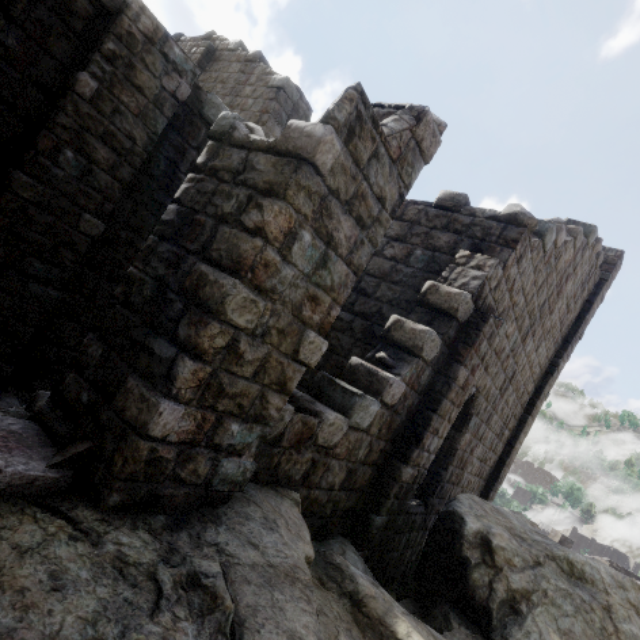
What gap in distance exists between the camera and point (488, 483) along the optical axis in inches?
586

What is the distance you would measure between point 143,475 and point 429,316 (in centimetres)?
555

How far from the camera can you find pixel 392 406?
666 cm

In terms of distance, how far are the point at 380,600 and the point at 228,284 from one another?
3547mm

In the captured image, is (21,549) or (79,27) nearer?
(21,549)

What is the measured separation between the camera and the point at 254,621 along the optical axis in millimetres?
2667

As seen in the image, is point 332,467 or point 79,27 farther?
point 79,27

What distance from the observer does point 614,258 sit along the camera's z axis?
621 inches

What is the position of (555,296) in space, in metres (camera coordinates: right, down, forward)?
(6.75, -0.67, 12.28)

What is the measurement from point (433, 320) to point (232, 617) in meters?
5.76

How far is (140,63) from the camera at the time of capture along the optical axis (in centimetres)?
685

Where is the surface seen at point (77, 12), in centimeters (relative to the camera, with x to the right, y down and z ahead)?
(-336, -427, 640)

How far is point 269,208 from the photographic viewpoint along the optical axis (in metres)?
3.29

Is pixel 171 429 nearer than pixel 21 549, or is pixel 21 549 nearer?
pixel 21 549

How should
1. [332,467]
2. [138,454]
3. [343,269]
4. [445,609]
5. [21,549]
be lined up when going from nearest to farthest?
[21,549]
[138,454]
[343,269]
[332,467]
[445,609]

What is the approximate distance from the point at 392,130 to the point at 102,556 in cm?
388

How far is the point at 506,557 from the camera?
22.6ft

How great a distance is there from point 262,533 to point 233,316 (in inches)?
78.7

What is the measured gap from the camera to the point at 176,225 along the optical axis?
3783mm

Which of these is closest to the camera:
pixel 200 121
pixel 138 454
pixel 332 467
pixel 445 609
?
pixel 138 454

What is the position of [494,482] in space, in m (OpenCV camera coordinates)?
(6.15, 5.72, 14.83)

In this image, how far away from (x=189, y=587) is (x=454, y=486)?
424 inches

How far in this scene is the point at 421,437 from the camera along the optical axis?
7.35 m
